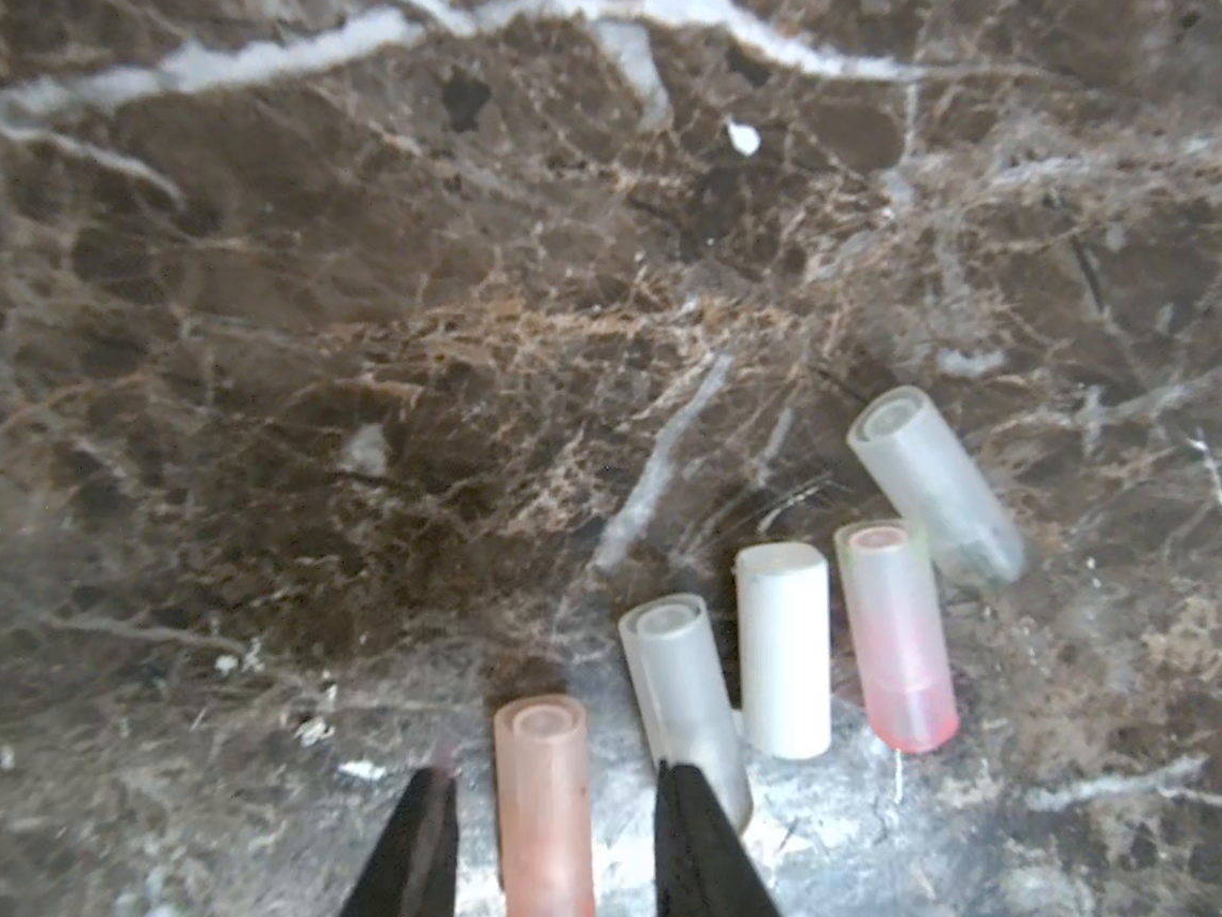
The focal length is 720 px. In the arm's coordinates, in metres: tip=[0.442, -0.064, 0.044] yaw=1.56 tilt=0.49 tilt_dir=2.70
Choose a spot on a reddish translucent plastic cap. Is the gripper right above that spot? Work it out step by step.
Reddish translucent plastic cap: pixel (544, 826)
Going straight down, the gripper lands at: (532, 743)
Gap right in the image ≈ 0.002 m
Gap up in the image ≈ -0.012 m
Image right, in the arm's axes = (cos(yaw), sin(yaw)) = (cos(1.56), sin(1.56)) = (0.011, 1.000)
Image up, in the arm's axes = (-sin(yaw), cos(yaw)) = (-1.000, 0.011)
Move = gap right × image right + gap up × image up = 0.002 × (0.011, 1.000) + (-0.012) × (-1.000, 0.011) = (0.012, 0.002) m
Goal = tip + move = (0.442, -0.064) + (0.012, 0.002) = (0.454, -0.062) m
Distance to move = √(0.012² + 0.002²) = 0.012 m
Lined up (within 0.02 m)? 0.012 < 0.02, so yes
